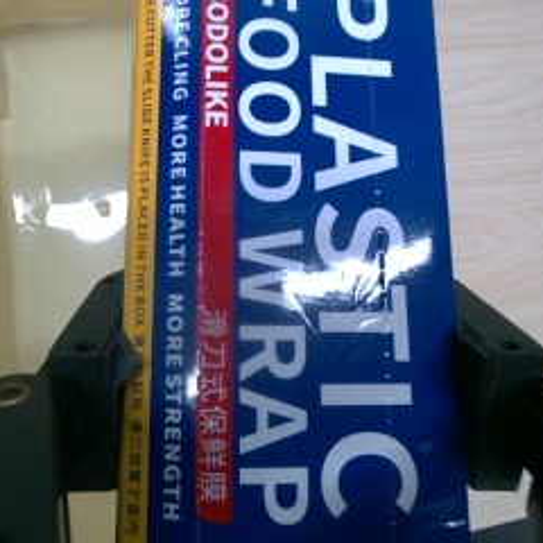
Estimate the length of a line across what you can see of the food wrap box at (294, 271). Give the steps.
Real size: about 5.5 cm
Edges: (127, 271), (451, 271)
Size in pixels = 451 - 127 = 324 px
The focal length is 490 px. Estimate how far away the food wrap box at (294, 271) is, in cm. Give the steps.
Depth = focal length * real size / size in pixels = 490 * 5.5 / 324 = 8.3 cm
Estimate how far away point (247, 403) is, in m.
0.078
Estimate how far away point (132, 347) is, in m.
0.079
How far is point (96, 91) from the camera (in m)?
0.362
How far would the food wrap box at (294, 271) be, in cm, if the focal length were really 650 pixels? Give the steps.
Depth = focal length * real size / size in pixels = 650 * 5.5 / 324 = 11.0 cm
